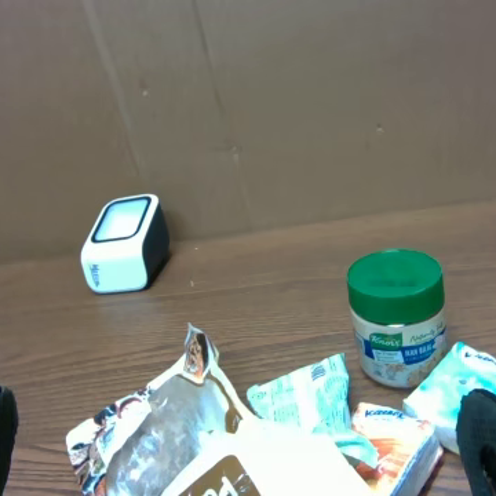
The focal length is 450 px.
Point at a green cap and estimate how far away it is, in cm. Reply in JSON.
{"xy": [394, 277], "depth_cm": 31.5}
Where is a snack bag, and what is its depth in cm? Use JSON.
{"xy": [401, 434], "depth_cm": 26.5}
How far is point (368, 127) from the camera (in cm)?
56.4
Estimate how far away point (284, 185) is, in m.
0.625
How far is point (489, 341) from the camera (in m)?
0.355
